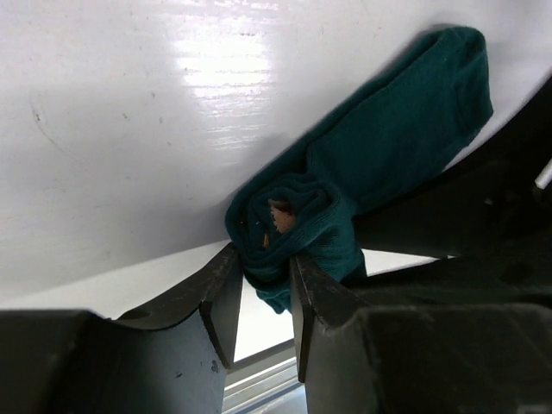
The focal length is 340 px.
The gripper's remaining advance to be level with the dark teal sock at 393,135 is 44 millimetres.
Relative to the jaws, the side-to-side position of the dark teal sock at 393,135 is 60 millimetres to the right.
